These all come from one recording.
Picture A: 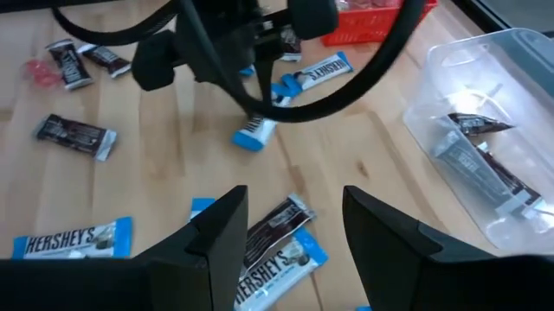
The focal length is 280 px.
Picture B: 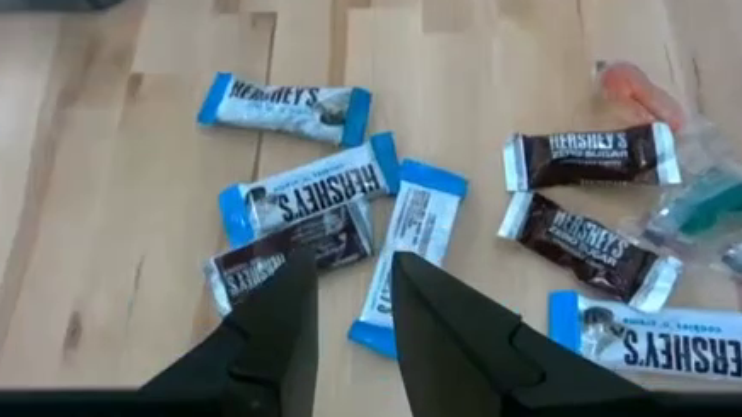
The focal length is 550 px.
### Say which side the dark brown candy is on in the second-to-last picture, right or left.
right

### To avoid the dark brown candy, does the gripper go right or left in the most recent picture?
left

